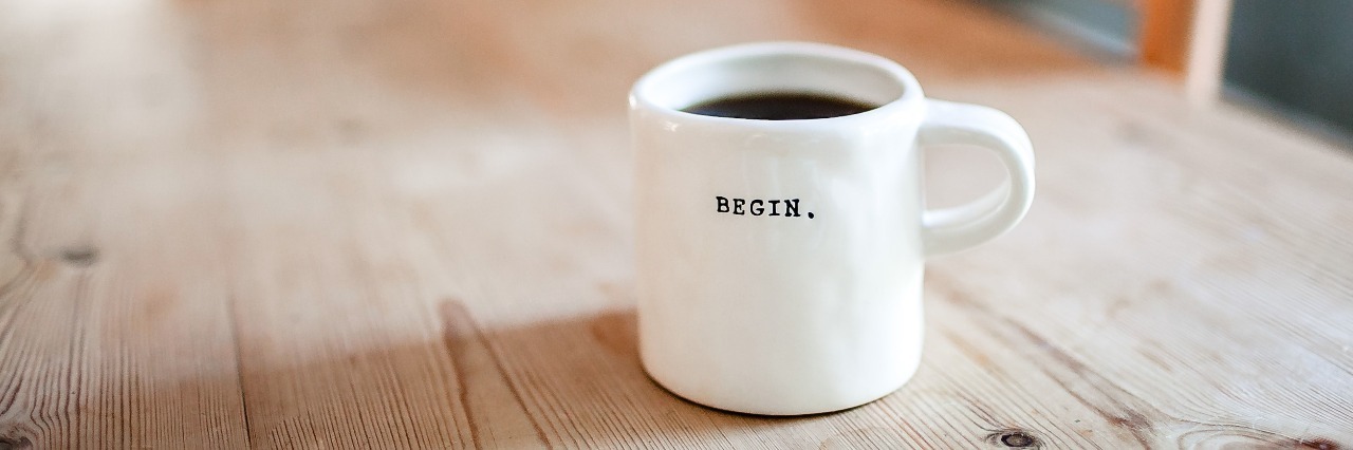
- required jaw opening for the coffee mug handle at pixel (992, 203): 0.03 m
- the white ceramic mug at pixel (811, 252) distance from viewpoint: 0.46 m
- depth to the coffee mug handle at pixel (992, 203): 0.49 m
